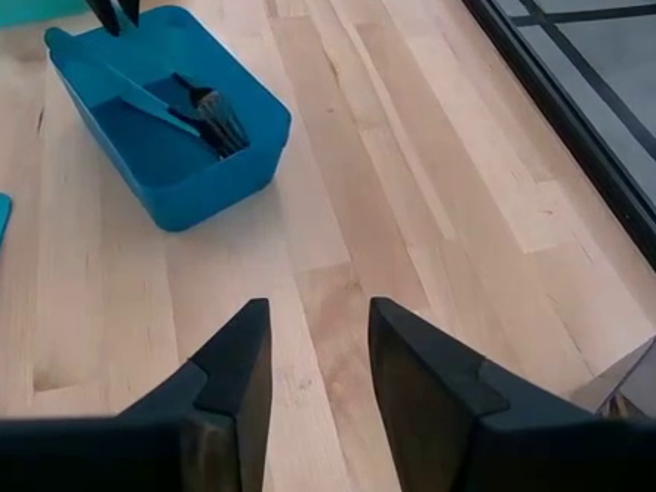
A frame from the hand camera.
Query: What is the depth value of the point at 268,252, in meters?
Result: Approximately 0.371 meters
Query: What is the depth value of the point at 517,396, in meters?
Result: Approximately 0.067 meters
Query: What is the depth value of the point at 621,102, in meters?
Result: Approximately 1.948 meters
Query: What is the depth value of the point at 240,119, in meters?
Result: Approximately 0.410 meters
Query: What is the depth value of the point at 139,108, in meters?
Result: Approximately 0.427 meters
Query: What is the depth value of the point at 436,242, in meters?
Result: Approximately 0.400 meters
